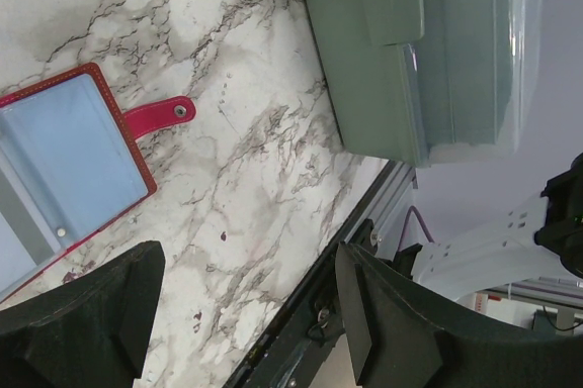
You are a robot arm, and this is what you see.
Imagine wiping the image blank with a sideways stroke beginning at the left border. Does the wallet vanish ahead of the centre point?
Yes.
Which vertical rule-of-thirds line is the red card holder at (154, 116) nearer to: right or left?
Left.
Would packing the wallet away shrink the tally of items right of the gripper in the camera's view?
No.
